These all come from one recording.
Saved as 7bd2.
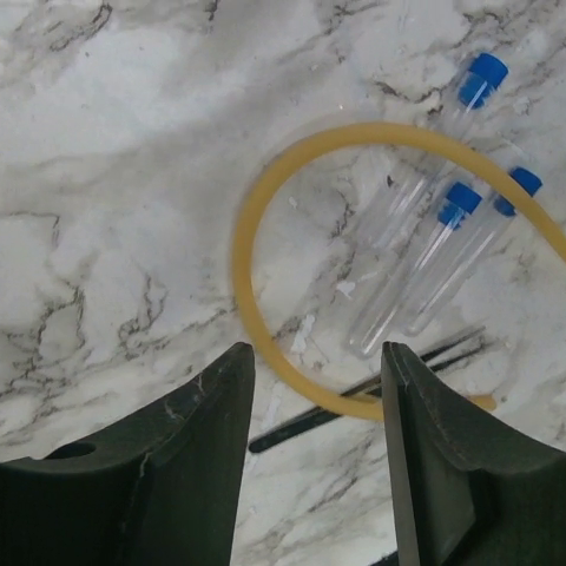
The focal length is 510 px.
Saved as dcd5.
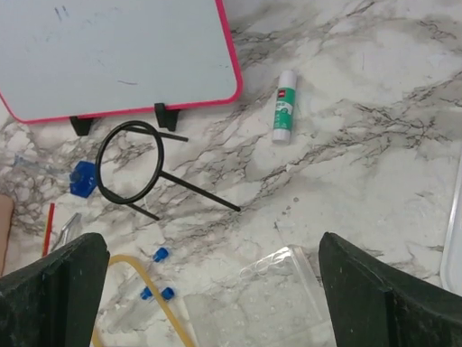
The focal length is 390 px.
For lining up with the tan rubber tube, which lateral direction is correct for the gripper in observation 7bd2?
Right
